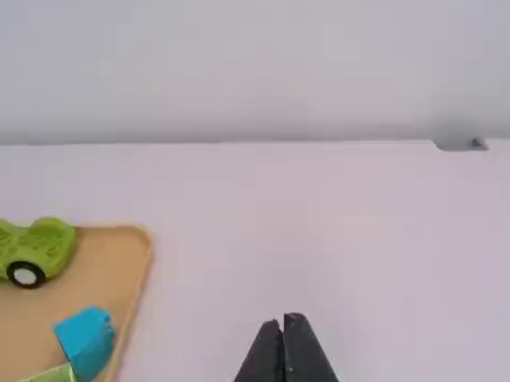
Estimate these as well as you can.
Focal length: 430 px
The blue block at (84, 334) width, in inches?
I'd estimate 1.3 inches.
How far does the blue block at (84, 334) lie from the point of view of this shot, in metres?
The camera is 0.274 metres from the blue block at (84, 334).
